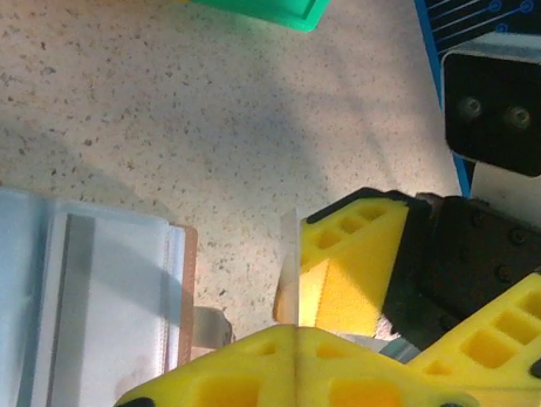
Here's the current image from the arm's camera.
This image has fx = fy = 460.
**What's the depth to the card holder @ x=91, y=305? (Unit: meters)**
around 0.198 m

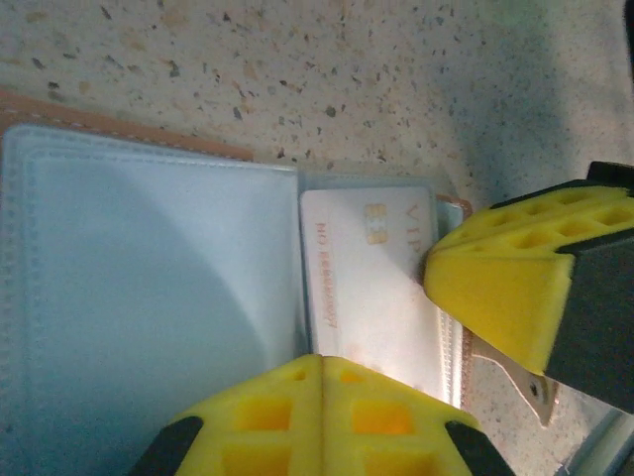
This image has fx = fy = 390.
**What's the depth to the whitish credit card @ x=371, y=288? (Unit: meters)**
around 0.111 m

